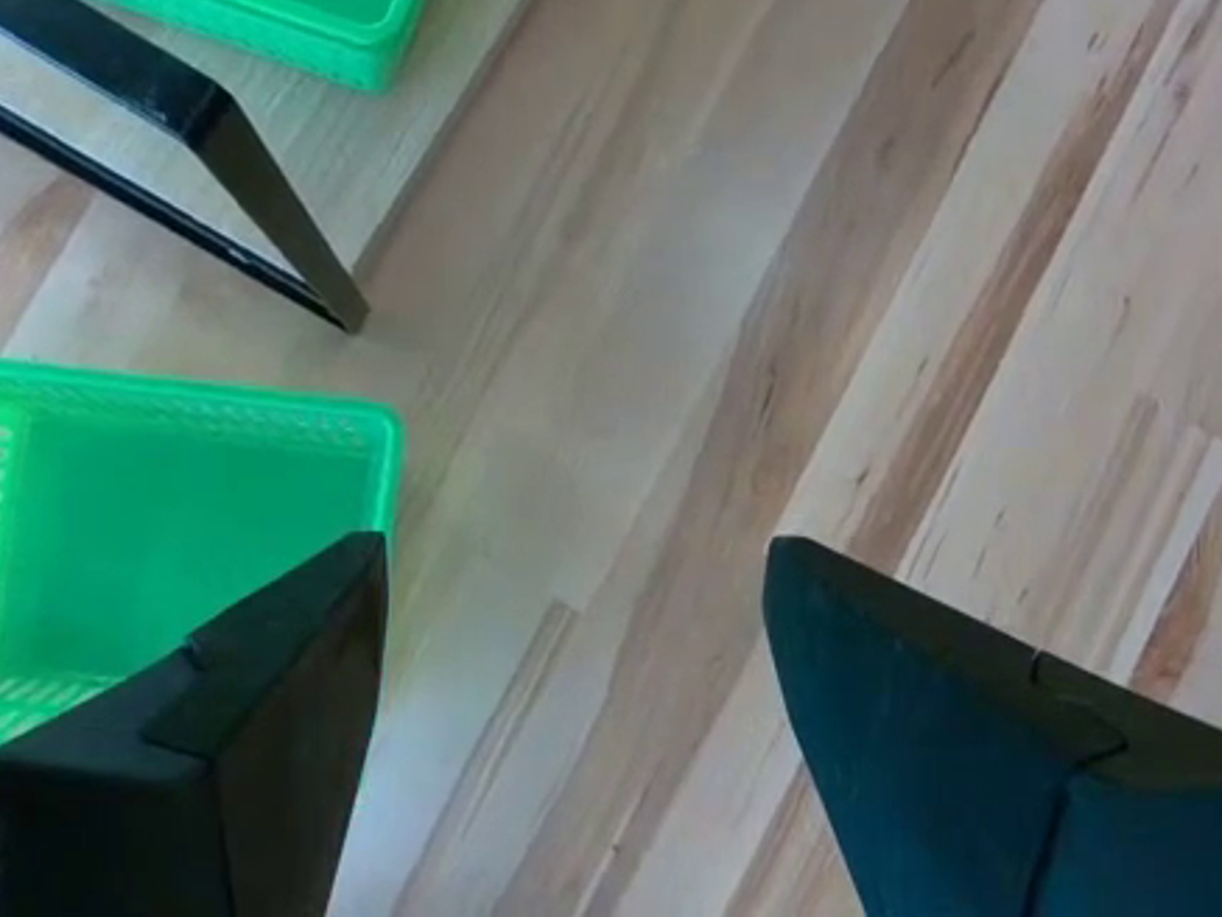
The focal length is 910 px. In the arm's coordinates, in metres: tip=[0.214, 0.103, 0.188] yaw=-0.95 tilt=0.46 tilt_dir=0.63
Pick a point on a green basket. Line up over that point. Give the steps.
Green basket: pixel (93, 501)
Spot straight below the gripper: (546, 543)
Offset right in the picture ≈ -0.156 m
Offset up in the picture ≈ 0.014 m
Picture right, in the arm's axes = (cos(yaw), sin(yaw)) = (cos(-0.95), sin(-0.95)) = (0.582, -0.813)
Picture up, in the arm's axes = (-sin(yaw), cos(yaw)) = (0.813, 0.582)
Move = offset right * picture right + offset up * picture up = -0.156 * (0.582, -0.813) + 0.014 * (0.813, 0.582) = (-0.079, 0.135) m
New position = tip + move = (0.214, 0.103) + (-0.079, 0.135) = (0.135, 0.238) m
Length of the move = sqrt((-0.079)^2 + 0.135^2) = 0.156 m
Lined up before moving (within 0.02 m)? 0.156 >= 0.02, so no
